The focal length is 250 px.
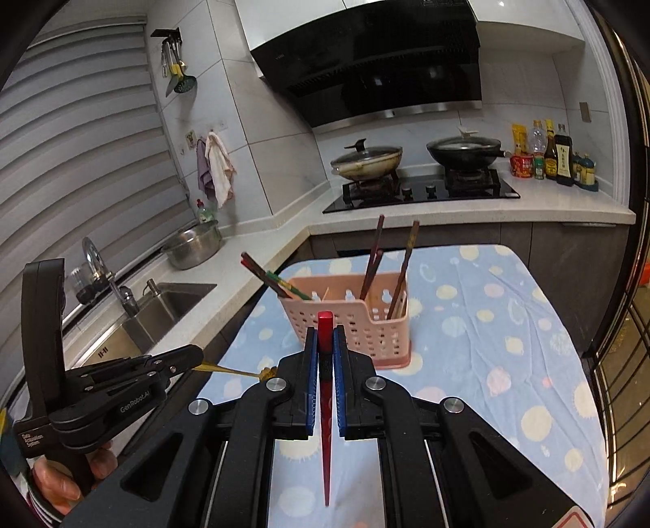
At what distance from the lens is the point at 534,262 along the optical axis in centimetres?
64.5

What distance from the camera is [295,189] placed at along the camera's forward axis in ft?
3.622

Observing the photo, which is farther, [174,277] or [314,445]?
[174,277]

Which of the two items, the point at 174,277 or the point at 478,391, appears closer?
the point at 478,391

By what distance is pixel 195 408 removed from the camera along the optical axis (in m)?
0.060

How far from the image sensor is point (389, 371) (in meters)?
0.371

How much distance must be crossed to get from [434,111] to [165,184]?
131.6 cm

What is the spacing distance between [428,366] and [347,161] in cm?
83.5

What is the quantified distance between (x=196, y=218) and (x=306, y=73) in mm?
858

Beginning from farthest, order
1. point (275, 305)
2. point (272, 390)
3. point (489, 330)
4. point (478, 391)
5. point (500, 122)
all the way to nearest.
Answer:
1. point (500, 122)
2. point (275, 305)
3. point (489, 330)
4. point (478, 391)
5. point (272, 390)

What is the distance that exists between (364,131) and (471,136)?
23.12 inches

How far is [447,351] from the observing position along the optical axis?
1.200 ft

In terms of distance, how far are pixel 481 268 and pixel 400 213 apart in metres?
0.342

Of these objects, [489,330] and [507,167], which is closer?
[489,330]

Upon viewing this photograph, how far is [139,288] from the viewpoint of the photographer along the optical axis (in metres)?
0.825

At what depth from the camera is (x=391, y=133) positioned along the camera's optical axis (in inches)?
44.01

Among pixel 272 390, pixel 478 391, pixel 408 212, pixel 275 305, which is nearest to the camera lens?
pixel 272 390

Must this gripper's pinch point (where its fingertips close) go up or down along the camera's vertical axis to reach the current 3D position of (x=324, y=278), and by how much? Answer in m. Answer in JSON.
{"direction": "up", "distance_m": 0.029}

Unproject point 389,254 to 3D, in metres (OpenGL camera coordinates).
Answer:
(0.162, 0.047, -0.635)

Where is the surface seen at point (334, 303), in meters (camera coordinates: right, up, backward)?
(0.010, -0.039, -0.328)

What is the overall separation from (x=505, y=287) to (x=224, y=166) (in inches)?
39.61

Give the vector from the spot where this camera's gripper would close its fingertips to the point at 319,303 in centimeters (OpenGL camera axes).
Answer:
(-1.1, -0.4, -20.7)

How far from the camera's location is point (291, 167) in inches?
42.27

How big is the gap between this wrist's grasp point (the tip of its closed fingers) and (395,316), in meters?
0.258

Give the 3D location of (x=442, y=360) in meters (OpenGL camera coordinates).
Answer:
(0.185, -0.140, -0.354)

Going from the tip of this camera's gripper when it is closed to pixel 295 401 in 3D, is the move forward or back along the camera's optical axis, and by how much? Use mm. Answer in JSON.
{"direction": "back", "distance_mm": 58}

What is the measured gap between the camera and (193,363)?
18.2cm
